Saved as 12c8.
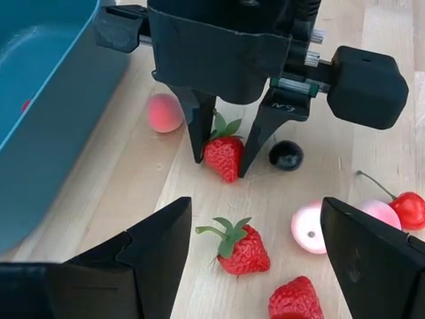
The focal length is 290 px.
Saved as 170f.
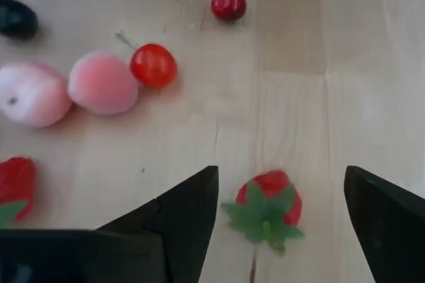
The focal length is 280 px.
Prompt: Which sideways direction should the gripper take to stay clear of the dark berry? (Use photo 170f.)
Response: right

